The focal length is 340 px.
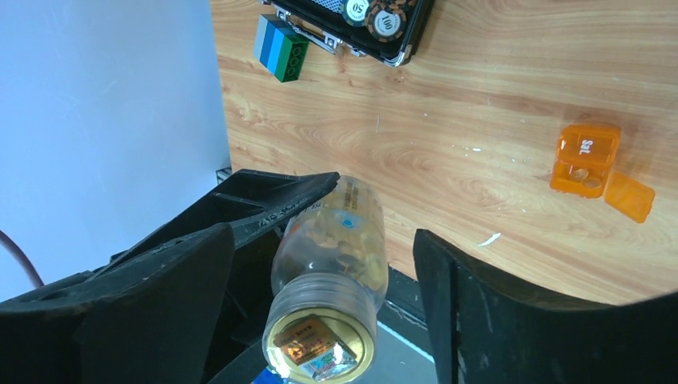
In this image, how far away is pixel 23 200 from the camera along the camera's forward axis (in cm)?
56.3

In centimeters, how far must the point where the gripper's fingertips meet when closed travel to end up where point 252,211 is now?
5.0

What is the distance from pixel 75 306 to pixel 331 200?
0.368ft

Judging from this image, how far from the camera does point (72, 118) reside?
1.877ft

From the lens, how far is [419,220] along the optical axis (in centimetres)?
45.3

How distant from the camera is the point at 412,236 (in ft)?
1.541

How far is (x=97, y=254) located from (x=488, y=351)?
0.795 meters

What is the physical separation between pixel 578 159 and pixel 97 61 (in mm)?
694

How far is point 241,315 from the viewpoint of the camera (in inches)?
8.12

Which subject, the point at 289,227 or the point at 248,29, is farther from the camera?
the point at 248,29

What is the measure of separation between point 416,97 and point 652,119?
0.208m

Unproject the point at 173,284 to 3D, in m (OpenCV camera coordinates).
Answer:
(-0.046, 0.027, 0.097)

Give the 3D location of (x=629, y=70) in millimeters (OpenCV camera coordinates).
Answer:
(228, -93, 263)

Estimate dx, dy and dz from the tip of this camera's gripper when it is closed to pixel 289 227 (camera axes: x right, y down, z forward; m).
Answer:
(-0.016, -0.001, 0.011)

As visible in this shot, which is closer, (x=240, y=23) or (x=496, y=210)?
(x=496, y=210)

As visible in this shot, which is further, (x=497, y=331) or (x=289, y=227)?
(x=289, y=227)

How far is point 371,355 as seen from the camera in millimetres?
115

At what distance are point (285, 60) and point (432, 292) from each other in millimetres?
434

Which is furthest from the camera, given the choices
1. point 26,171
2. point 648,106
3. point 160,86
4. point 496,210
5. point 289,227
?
point 160,86

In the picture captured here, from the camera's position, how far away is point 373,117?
17.65 inches

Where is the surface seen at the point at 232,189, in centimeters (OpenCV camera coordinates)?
(-6.1, -0.1, 20.2)

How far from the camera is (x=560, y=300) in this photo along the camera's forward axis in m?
0.068

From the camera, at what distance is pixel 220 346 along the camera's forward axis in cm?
19.5

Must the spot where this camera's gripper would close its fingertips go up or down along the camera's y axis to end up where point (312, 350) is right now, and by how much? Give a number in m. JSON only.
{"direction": "down", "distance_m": 0.035}

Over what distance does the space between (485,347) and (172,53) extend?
73.2cm

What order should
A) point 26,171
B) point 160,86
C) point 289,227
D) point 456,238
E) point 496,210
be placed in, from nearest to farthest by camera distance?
point 289,227
point 496,210
point 456,238
point 26,171
point 160,86

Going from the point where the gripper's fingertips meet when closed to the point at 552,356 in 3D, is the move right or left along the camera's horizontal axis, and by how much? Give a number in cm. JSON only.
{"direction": "right", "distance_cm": 4.1}
